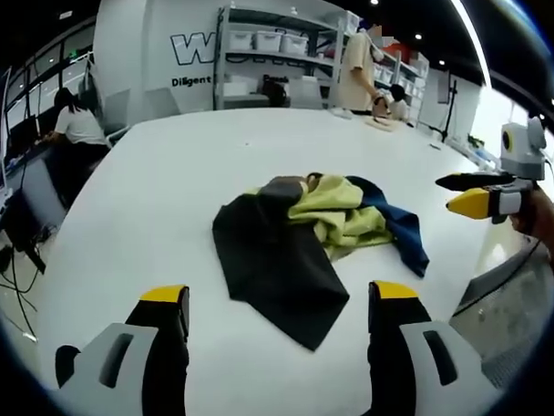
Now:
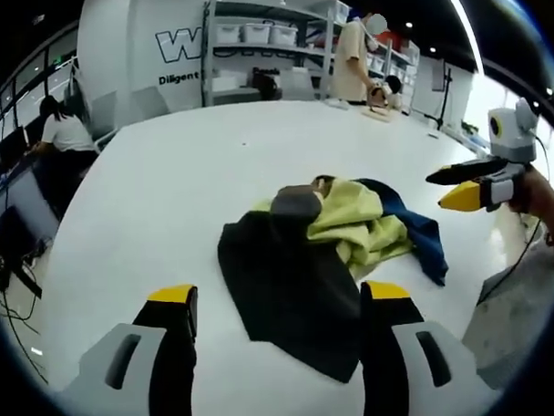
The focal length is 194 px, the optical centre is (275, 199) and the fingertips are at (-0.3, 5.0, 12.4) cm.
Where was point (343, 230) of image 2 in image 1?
[321, 213]
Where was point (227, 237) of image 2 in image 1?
[222, 216]
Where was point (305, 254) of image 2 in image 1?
[286, 232]
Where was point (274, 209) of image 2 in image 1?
[261, 191]
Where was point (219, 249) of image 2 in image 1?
[214, 226]
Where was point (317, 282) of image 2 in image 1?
[294, 254]
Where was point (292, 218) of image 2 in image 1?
[275, 199]
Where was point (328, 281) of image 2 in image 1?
[304, 255]
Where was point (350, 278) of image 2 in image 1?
[324, 254]
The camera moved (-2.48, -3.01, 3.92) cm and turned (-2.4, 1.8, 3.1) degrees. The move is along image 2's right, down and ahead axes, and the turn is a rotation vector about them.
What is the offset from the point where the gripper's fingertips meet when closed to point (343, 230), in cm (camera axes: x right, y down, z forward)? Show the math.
Same point in image 1: (321, 213)
Lens distortion: too large to triangulate
Depth ~ 20.8 cm
Right of the camera ~ 7.7 cm
Down from the camera ~ 3.5 cm
From the fingertips = (right, down, depth) - fingertips = (7.7, 3.5, 20.8) - (-0.3, 5.0, 12.4) = (8.0, -1.5, 8.4) cm
Between the fingers? no
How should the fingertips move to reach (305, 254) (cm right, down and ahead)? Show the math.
Same point in image 1: (286, 232)
Lens distortion: too large to triangulate
Depth ~ 20.2 cm
Right of the camera ~ 3.3 cm
Down from the camera ~ 6.0 cm
From the fingertips = (right, down, depth) - fingertips = (3.3, 6.0, 20.2) - (-0.3, 5.0, 12.4) = (3.6, 1.0, 7.8) cm
Between the fingers? no
